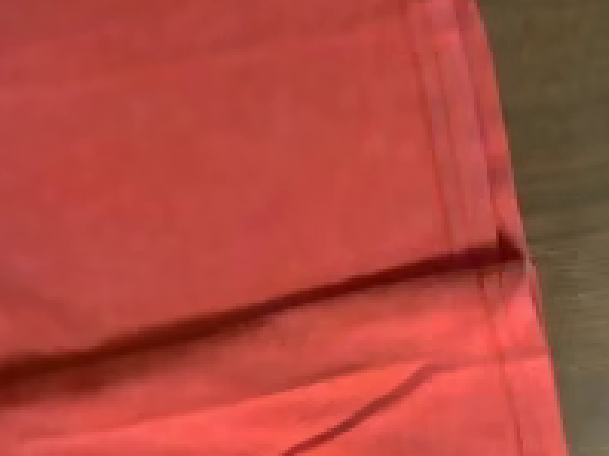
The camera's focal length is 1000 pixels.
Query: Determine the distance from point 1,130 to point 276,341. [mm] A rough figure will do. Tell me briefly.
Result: The actual distance between point 1,130 and point 276,341 is close to 108 mm.
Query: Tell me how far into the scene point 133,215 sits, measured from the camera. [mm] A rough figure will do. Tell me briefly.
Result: Point 133,215 sits 331 mm from the camera.
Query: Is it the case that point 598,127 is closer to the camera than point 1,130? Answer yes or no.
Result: Yes.
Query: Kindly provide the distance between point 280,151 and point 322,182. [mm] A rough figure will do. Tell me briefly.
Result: distance from point 280,151 to point 322,182 is roughly 16 mm
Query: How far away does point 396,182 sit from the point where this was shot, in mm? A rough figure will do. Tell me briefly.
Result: Point 396,182 is at a depth of 309 mm.
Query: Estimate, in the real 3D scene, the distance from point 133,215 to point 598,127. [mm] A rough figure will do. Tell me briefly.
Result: Point 598,127 lies at a distance from point 133,215 of about 147 mm.
